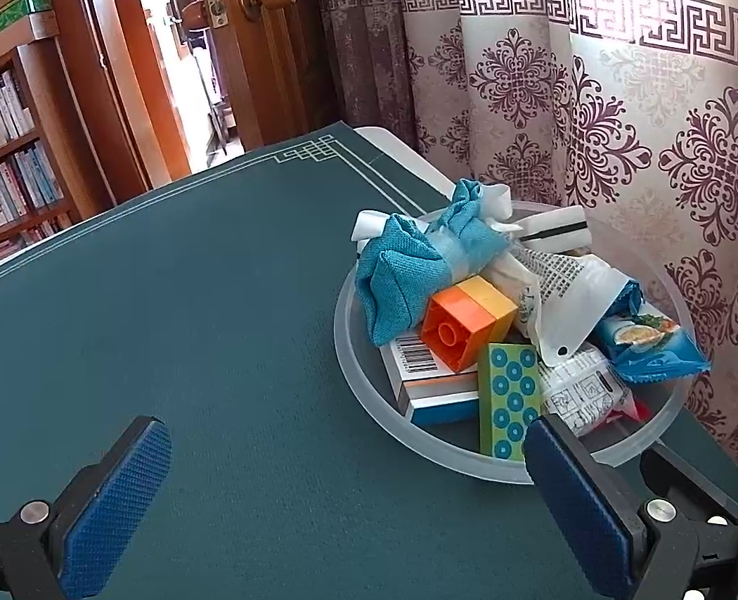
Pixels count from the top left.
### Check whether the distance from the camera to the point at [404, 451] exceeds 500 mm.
No

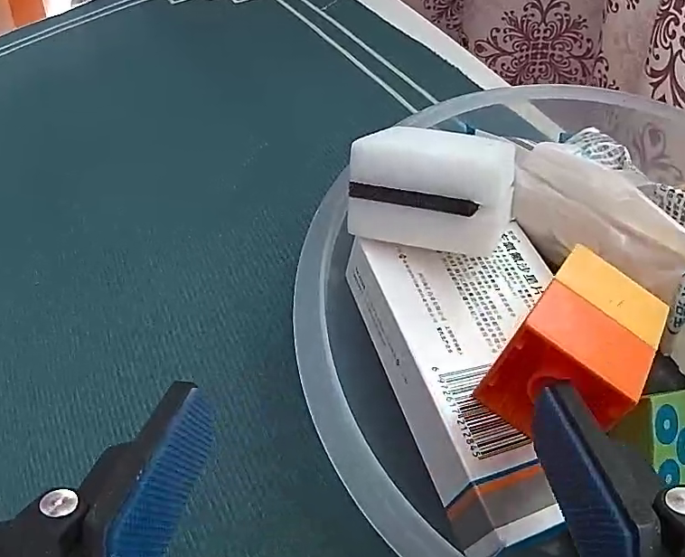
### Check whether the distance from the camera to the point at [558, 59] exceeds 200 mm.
Yes

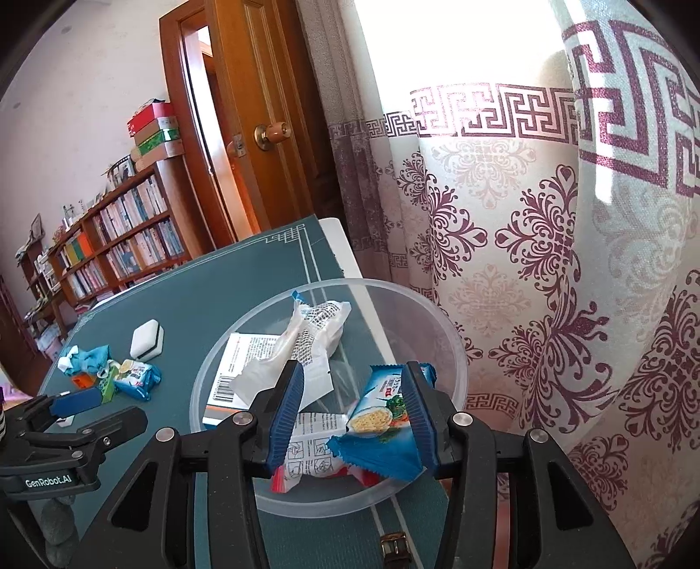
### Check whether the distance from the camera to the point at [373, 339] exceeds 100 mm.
Yes

